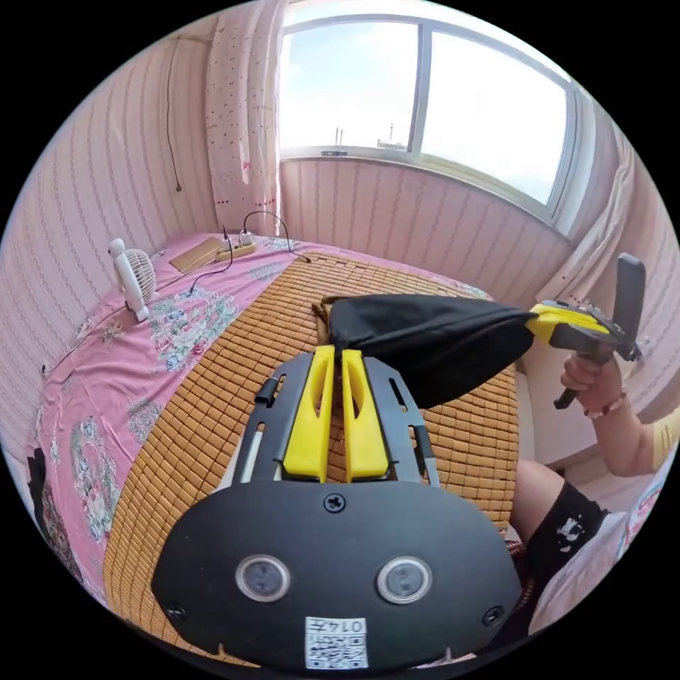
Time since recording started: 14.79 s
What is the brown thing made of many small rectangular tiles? A bamboo-style mat.
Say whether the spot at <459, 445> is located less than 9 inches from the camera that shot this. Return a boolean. false
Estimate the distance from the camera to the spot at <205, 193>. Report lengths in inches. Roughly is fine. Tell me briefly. Close to 38 inches.
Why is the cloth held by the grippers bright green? It isn't green; it's black.
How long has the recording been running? 14.79 s
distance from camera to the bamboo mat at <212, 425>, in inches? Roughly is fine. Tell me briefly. Estimated at 13 inches.
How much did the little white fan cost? Can't tell from the photo.
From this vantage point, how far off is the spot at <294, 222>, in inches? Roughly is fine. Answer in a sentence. I'd estimate 48 inches.
